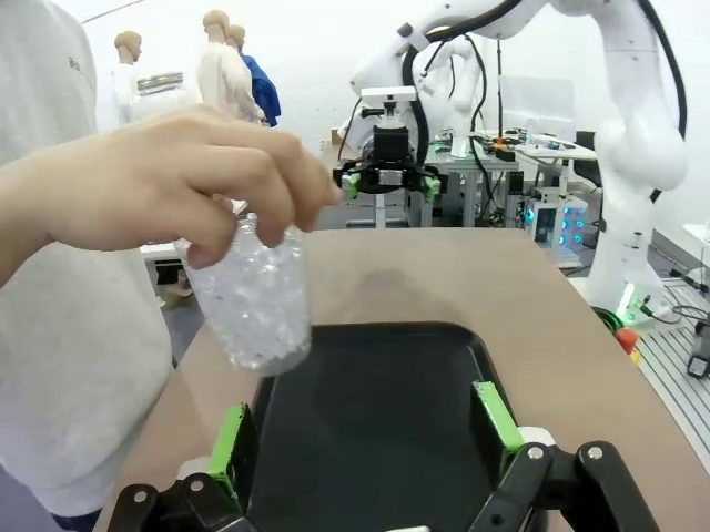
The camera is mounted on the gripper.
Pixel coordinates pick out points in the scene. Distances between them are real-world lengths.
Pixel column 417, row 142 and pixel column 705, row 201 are 243.1 cm apart.
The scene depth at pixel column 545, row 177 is 230.1 cm.
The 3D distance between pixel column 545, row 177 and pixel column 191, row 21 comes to 316.7 cm.
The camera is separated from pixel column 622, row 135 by 57.3 cm.
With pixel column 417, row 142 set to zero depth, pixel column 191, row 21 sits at 211.0 cm.
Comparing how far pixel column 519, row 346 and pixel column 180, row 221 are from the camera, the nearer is pixel column 180, row 221.
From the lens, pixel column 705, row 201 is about 183.7 cm away.
